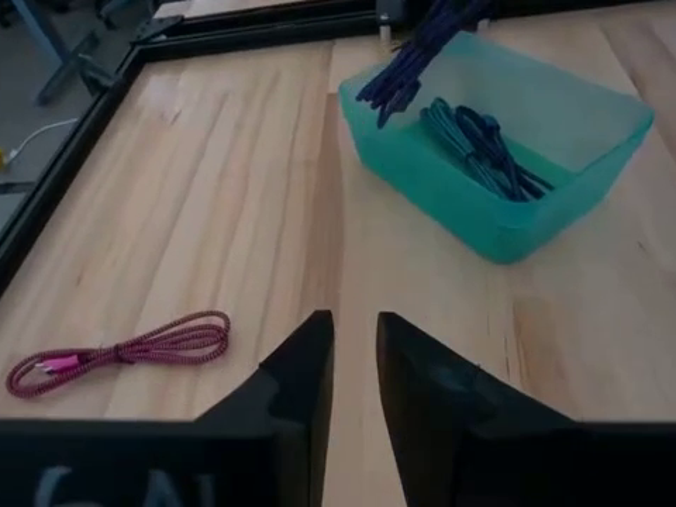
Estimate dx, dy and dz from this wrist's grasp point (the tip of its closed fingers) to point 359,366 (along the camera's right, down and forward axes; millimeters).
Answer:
(7, 49, 169)

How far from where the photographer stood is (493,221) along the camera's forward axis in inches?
11.20

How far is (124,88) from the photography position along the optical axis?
537 mm

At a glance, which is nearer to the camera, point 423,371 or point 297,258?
point 423,371

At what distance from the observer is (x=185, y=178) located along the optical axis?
420 millimetres

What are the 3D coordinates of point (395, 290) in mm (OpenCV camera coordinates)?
(38, 25, 311)

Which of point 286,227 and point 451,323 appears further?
point 286,227

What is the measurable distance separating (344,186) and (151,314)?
7.17 inches

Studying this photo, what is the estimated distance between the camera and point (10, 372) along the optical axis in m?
0.30

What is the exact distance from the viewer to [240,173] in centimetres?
41.1

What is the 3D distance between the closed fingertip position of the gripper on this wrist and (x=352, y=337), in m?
0.19

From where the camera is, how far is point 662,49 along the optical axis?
0.44 metres

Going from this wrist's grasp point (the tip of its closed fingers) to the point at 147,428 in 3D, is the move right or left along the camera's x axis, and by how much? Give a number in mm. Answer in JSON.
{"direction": "left", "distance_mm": 21}

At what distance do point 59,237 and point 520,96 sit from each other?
1.332ft

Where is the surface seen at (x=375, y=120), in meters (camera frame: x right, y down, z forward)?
(0.027, -0.099, 0.340)

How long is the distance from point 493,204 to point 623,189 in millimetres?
136

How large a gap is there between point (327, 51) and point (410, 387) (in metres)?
0.52

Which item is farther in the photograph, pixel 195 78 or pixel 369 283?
pixel 195 78

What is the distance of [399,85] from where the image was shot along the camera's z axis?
1.053 ft

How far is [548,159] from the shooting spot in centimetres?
37.1

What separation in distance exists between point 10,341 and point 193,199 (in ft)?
0.58

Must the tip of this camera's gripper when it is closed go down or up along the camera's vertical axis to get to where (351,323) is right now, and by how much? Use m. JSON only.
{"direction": "down", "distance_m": 0.026}

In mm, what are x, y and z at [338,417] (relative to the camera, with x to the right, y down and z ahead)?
(0, 94, 260)

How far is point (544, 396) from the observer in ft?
0.83

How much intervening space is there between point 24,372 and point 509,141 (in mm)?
412

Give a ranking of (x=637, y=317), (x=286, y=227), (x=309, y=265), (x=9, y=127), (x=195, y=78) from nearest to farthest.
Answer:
(x=637, y=317) < (x=309, y=265) < (x=286, y=227) < (x=195, y=78) < (x=9, y=127)

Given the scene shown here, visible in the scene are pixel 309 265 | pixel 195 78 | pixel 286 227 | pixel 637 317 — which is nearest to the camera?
pixel 637 317
